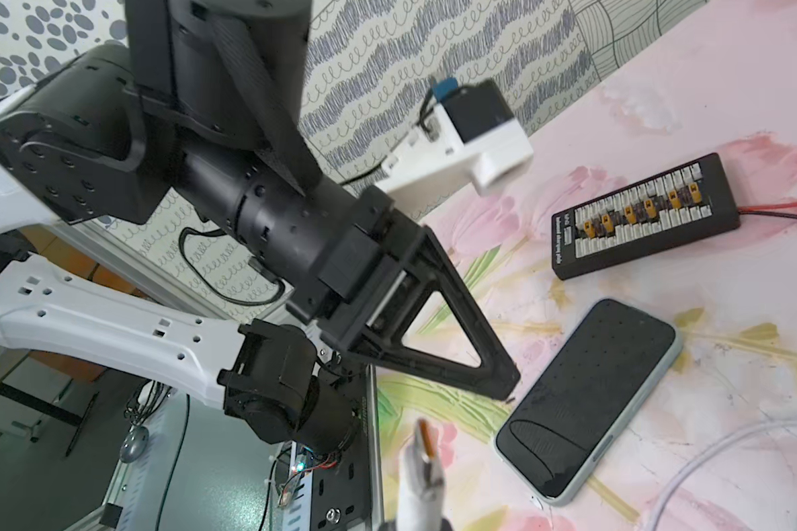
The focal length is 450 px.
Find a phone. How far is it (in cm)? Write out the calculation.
Position in the image: (614, 357)
Opposite edges: (524, 479), (647, 314)
Apparent size = √((647 − 524)² + (479 − 314)²) = 206 px
True size ≈ 14.8 cm
Distance from the camera = focal length × true size / apparent size = 450 × 14.8 / 206 = 32.3 cm
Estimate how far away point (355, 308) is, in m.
0.20
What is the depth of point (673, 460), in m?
0.29
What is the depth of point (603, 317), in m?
0.36
